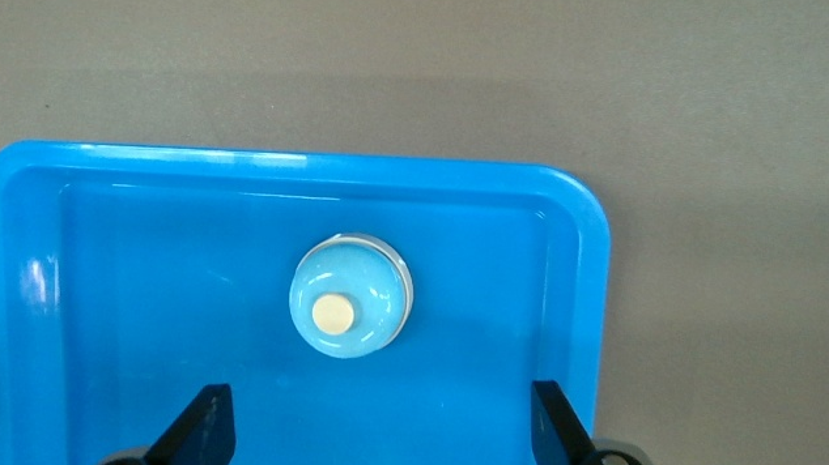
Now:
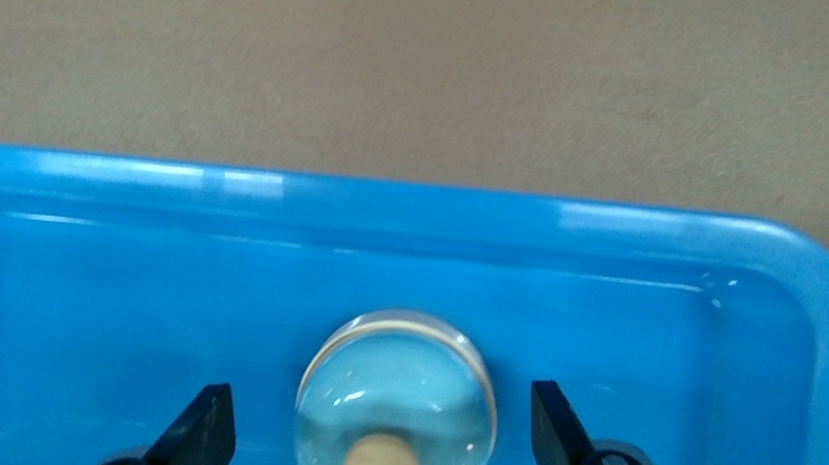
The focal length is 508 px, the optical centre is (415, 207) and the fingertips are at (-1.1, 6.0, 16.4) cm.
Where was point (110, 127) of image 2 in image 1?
[172, 128]
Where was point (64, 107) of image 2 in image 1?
[144, 117]
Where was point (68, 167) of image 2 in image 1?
[152, 155]
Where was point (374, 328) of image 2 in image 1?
[335, 241]
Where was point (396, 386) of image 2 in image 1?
[345, 272]
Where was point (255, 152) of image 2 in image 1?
[261, 139]
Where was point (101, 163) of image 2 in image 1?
[169, 151]
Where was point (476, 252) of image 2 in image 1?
[396, 195]
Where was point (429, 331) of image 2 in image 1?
[369, 243]
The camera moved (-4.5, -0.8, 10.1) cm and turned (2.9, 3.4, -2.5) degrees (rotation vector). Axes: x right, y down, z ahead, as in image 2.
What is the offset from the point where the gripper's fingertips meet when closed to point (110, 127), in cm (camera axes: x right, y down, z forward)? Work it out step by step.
Match in image 1: (172, 128)
Lens distortion: small
Without the rotation = (172, 128) rotated by (-2.9, -3.4, 2.5) degrees = (139, 141)
Parallax in x = 139 - 110 = 29 px
Pixels from centre = 139 - 415 = -276 px
Depth = (focal length · move right - pixels from centre · move ahead) / parallax = (508 · (-4.5) - (-276) · 10.1) / 29 = (-2286 - (-2787.6)) / 29 = 501.6 / 29 = 17.3 cm
Right of the camera = (x - centre x) · depth / focal length = (110 - 415) · 17.3 / 508 = -10.4 cm
Down from the camera = (y - centre y) · depth / focal length = (127 - 207) · 17.3 / 508 = -2.7 cm
Offset = (right, down, depth) - fingertips = (-10.4, -2.7, 17.3) - (-1.1, 6.0, 16.4) = (-9.3, -8.7, 0.9) cm
Between the fingers? no
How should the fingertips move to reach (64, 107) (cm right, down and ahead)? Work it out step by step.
Match in image 1: (144, 117)
Lens distortion: small
Without the rotation = (144, 117) rotated by (-2.9, -3.4, 2.5) degrees = (110, 128)
Parallax in x = 110 - 64 = 46 px
Pixels from centre = 110 - 415 = -305 px
Depth = (focal length · move right - pixels from centre · move ahead) / parallax = (508 · (-4.5) - (-305) · 10.1) / 46 = (-2286 - (-3080.5)) / 46 = 794.5 / 46 = 17.3 cm
Right of the camera = (x - centre x) · depth / focal length = (64 - 415) · 17.3 / 508 = -12.0 cm
Down from the camera = (y - centre y) · depth / focal length = (107 - 207) · 17.3 / 508 = -3.4 cm
Offset = (right, down, depth) - fingertips = (-12.0, -3.4, 17.3) - (-1.1, 6.0, 16.4) = (-10.9, -9.4, 0.9) cm
Between the fingers? no
